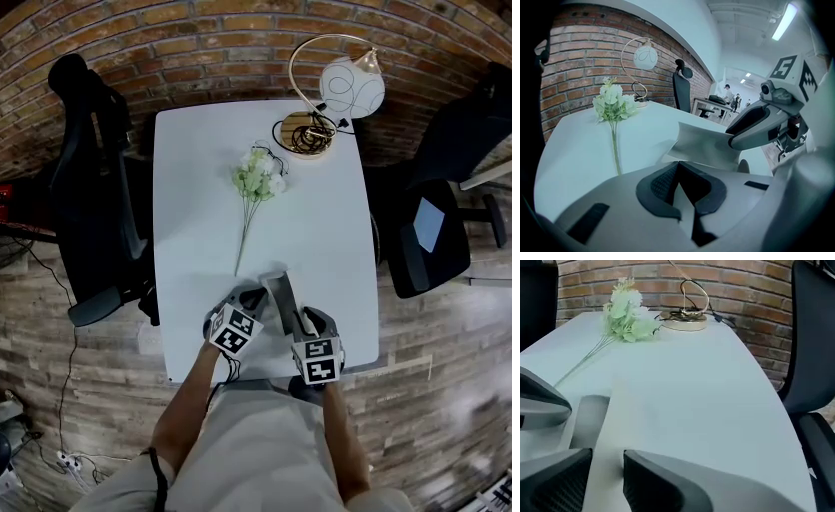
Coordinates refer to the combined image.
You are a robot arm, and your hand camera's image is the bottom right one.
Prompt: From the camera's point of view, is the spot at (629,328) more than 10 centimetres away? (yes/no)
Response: yes

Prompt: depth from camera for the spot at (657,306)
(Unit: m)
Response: about 0.630 metres

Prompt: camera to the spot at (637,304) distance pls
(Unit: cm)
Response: about 32.9 centimetres

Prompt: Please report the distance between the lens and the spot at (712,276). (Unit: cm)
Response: about 56.8 centimetres

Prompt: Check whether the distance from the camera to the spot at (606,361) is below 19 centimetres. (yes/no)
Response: no

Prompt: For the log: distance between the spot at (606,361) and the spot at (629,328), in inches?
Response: about 4.0 inches

